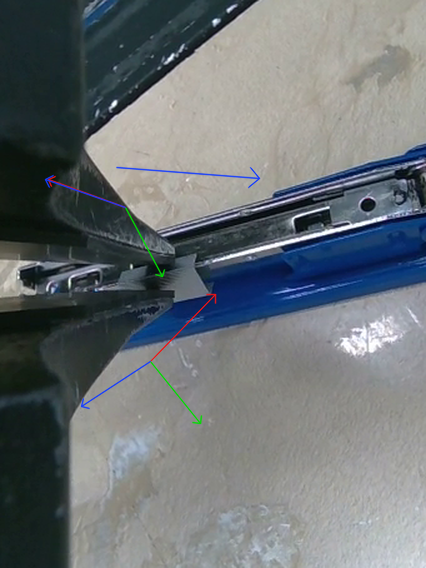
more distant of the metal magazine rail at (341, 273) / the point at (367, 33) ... the point at (367, 33)
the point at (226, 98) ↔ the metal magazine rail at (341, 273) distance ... 0.098 m
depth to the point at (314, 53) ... 0.187 m
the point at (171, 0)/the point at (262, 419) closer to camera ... the point at (262, 419)
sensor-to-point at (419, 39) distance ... 0.168 m
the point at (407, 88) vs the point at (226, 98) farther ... the point at (226, 98)
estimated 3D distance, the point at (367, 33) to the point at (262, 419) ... 0.143 m
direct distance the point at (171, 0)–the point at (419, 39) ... 0.119 m
